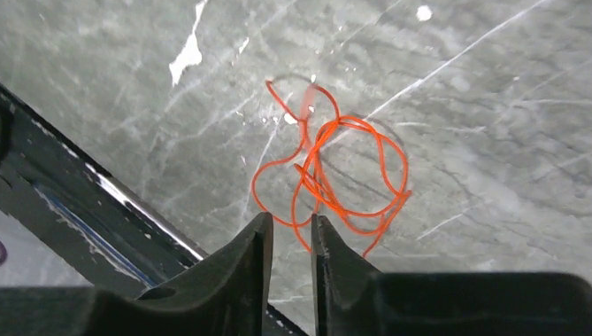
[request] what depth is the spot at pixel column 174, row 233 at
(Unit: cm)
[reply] 31.1 centimetres.
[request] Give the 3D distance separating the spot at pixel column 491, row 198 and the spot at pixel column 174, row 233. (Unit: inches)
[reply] Straight line: 9.2 inches.
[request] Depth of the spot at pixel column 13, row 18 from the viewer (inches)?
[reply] Roughly 12.1 inches.
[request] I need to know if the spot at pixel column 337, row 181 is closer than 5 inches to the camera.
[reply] No
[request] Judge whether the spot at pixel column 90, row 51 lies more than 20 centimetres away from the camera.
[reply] Yes
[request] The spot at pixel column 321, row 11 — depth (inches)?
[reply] The depth is 8.3 inches.
